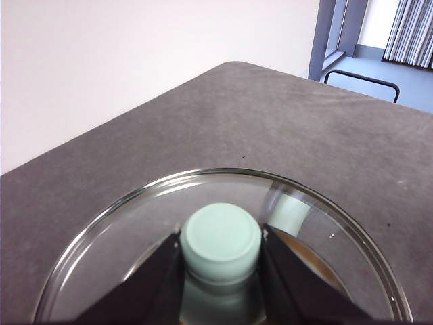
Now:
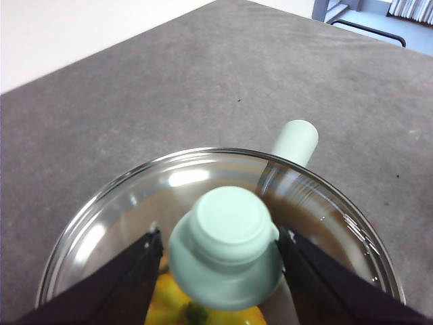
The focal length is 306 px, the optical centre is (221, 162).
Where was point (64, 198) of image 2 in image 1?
hidden
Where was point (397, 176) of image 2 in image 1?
[388, 224]
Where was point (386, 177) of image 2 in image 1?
[378, 226]
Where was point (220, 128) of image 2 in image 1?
hidden
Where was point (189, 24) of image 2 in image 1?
[197, 87]
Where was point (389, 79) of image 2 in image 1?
[378, 133]
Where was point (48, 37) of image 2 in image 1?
[77, 107]
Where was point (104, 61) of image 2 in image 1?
[124, 124]
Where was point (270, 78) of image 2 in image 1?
[271, 135]
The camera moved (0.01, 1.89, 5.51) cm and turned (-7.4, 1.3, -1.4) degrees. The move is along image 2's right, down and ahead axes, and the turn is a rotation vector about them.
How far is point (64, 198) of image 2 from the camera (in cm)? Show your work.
Match in image 1: hidden, so can't triangulate
Depth by eye ≈ 33.9 cm
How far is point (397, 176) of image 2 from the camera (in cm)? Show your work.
Match in image 1: (388, 224)
Lens distortion: small
Without the rotation = (388, 224) rotated by (7.4, -1.3, 1.4) degrees = (375, 187)
Disparity in x = 375 − 397 = -22 px
Pixels from centre = 375 − 221 = 154 px
Depth = (focal length × move right − pixels from centre × move ahead) ÷ disparity = (306 × 0.01 − 154 × 5.51) ÷ (-22) = (3.06 − 848.54) ÷ (-22) = -845.48 ÷ (-22) = 38.4 cm
